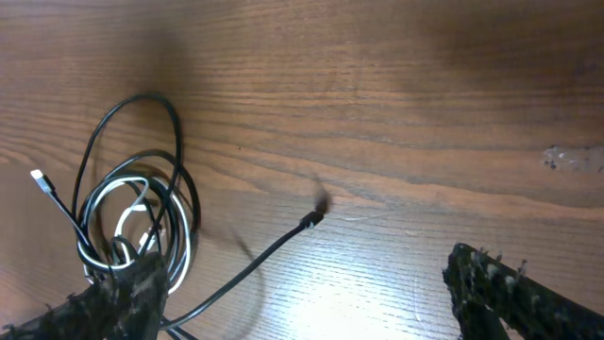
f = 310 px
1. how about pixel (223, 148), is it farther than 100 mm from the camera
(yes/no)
Yes
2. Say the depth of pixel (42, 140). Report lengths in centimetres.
~39.9 cm
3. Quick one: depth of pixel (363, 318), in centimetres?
~24.3 cm
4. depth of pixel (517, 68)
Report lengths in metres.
~0.205 m
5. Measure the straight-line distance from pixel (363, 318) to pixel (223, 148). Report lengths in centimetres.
~19.3 cm
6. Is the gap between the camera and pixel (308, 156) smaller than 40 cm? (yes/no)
Yes
